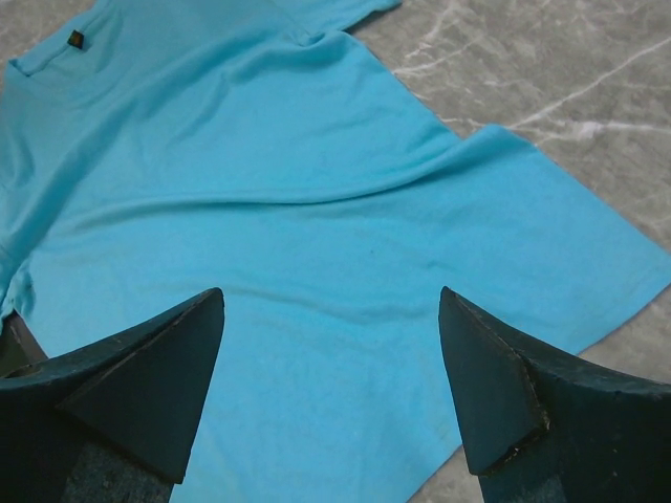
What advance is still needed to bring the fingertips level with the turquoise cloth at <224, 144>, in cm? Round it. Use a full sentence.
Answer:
Depth-wise, along the approach, the turquoise cloth at <224, 144> lies in front of the fingers by 23 cm.
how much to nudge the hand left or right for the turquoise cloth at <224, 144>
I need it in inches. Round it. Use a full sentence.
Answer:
Measured sideways from the fingers, the position of the turquoise cloth at <224, 144> is 4 in left.
